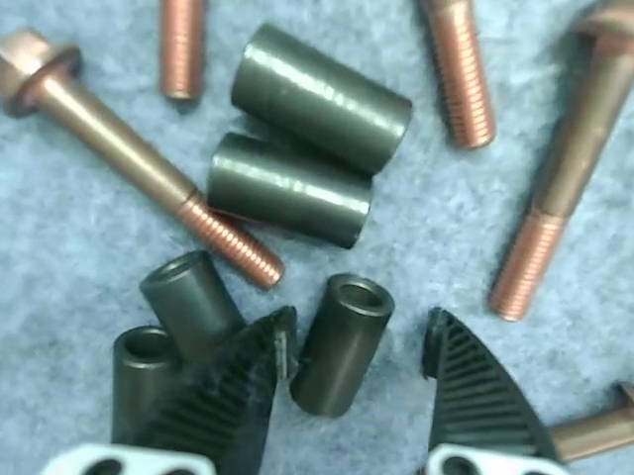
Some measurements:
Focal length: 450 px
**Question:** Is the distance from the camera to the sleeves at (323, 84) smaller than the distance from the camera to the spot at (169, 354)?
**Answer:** yes

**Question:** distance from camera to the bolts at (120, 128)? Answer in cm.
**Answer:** about 9.7 cm

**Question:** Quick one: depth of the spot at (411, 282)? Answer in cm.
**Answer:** about 11.7 cm

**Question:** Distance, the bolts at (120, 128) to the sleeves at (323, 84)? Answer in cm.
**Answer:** about 4.6 cm

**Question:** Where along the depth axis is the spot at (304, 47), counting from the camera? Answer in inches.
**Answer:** about 3.4 in

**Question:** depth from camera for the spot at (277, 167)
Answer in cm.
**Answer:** about 9.3 cm

